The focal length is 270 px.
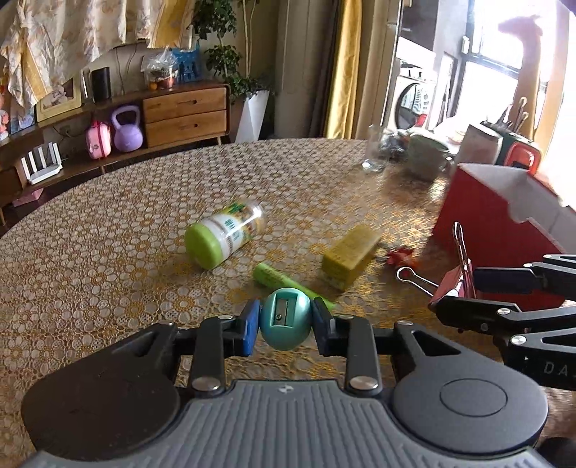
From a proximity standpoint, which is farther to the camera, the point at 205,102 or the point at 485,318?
the point at 205,102

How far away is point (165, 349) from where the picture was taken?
0.073 meters

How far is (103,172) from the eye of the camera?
52.52 inches

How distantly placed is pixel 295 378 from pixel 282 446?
15.4cm

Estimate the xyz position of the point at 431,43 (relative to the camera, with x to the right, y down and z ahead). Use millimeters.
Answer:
(1228, -1650, 1560)

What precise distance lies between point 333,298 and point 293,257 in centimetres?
6.5

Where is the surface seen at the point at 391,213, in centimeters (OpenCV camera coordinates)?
(15.3, -3.8, 37.0)

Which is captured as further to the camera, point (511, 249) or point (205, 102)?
point (205, 102)

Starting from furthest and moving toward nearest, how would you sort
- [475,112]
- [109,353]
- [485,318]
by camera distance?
1. [475,112]
2. [485,318]
3. [109,353]

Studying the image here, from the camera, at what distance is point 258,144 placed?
0.535 metres

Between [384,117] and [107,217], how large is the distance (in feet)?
5.824

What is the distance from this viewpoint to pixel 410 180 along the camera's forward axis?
0.468 m

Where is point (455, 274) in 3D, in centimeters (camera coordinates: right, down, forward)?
(11.5, 2.4, 15.5)

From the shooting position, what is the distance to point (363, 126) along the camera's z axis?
1668 millimetres

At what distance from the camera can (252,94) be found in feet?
4.761

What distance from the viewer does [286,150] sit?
51.9 cm

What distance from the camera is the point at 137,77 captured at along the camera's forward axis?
1.274 metres

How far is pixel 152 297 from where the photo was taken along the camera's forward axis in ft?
0.738

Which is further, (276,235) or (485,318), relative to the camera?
(276,235)

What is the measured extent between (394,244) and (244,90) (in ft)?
4.790

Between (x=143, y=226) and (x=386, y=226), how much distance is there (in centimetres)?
31.2

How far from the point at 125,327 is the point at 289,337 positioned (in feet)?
0.531

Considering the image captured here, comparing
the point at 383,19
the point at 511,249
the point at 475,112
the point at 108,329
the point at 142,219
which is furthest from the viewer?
the point at 475,112
